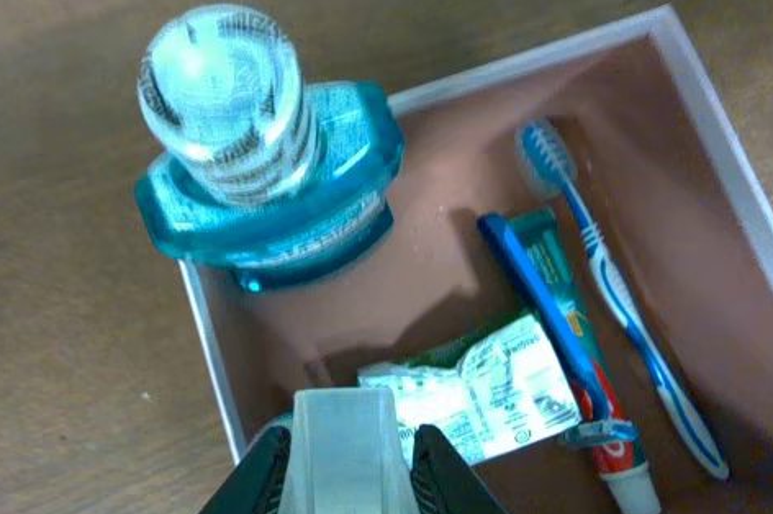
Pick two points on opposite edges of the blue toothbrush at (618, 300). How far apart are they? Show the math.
Real size ≈ 17.8 cm
Endpoints: (529, 123), (701, 466)
Size in pixels = √((701 - 529)² + (466 - 123)²) = 384 px
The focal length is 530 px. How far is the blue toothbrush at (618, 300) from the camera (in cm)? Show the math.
Distance from the camera = focal length · real size / size in pixels = 530 · 17.8 / 384 = 24.6 cm
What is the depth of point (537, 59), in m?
0.193
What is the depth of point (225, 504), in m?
0.067
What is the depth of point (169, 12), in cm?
30.0
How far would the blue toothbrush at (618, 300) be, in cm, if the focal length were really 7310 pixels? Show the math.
Distance from the camera = focal length · real size / size in pixels = 7310 · 17.8 / 384 = 338.8 cm
